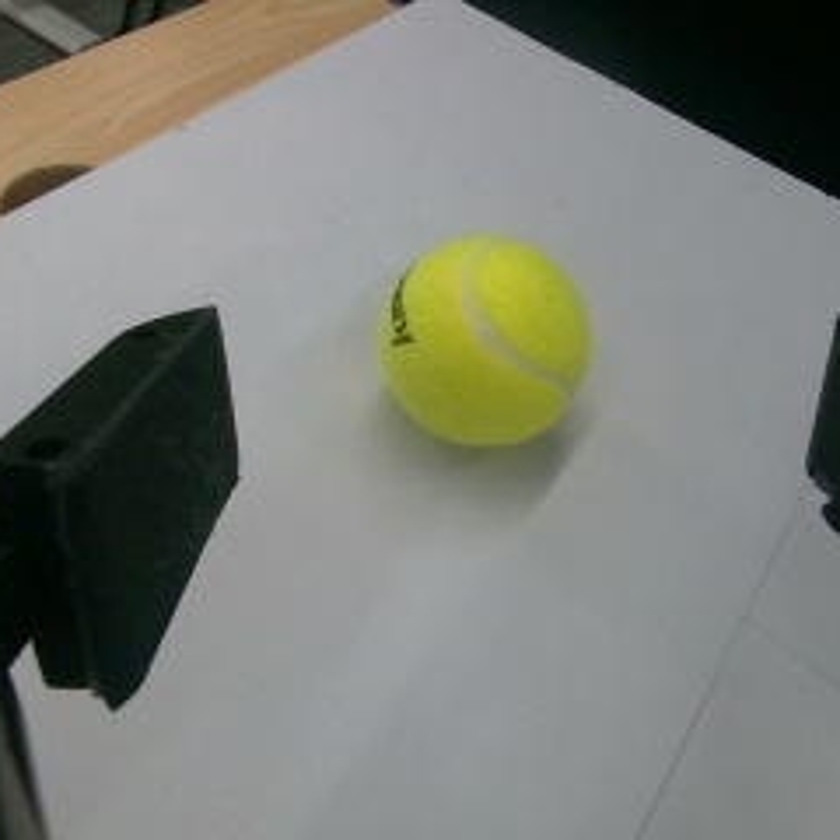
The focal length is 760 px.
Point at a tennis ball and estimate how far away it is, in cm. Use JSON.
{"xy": [484, 337], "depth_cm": 21.4}
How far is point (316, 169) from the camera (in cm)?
33.7
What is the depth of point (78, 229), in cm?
29.1
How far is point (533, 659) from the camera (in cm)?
22.1
